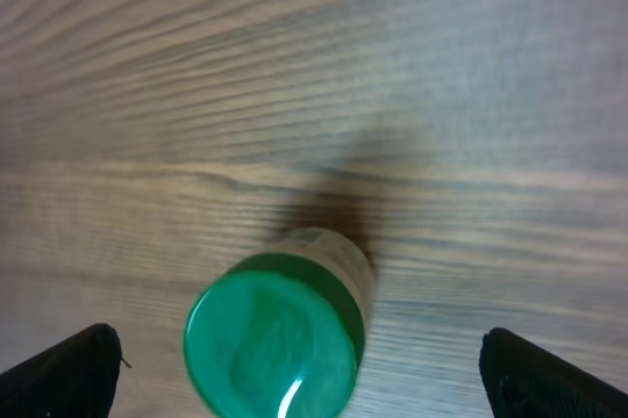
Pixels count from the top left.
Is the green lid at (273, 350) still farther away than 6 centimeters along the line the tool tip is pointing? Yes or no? No
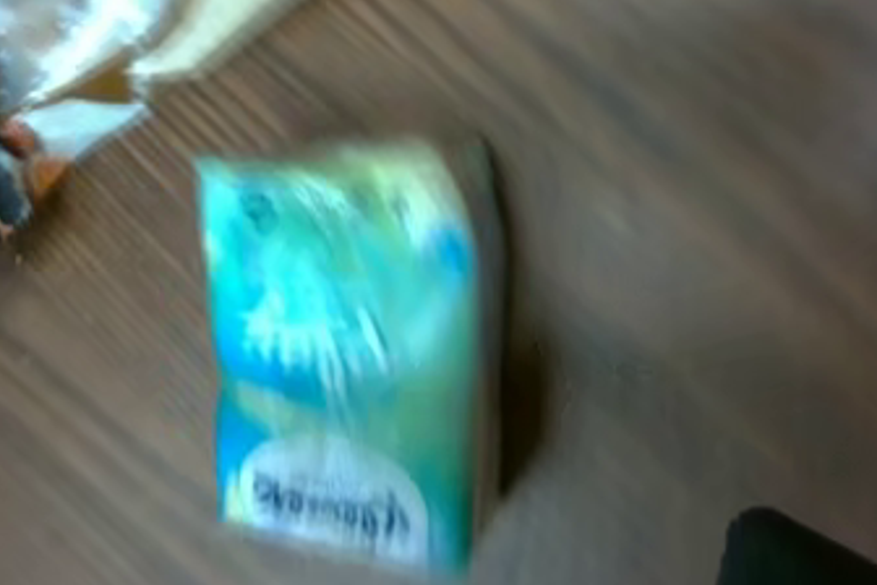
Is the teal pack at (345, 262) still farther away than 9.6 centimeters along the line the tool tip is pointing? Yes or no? No
